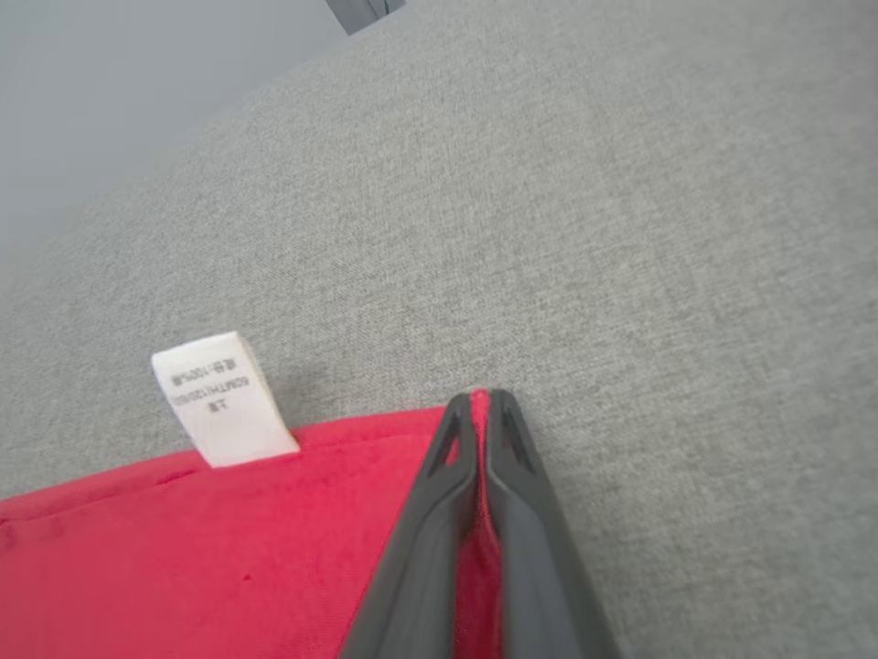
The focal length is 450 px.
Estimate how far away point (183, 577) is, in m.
0.11
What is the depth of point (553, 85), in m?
0.14
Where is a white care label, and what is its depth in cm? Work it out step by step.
Pixel: (222, 402)
Opposite edges: (192, 341), (251, 461)
Apparent size = √((251 - 192)² + (461 - 341)²) = 134 px
Real size ≈ 3.2 cm
Depth = focal length × real size / apparent size = 450 × 3.2 / 134 = 10.7 cm
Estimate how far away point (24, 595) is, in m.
0.13
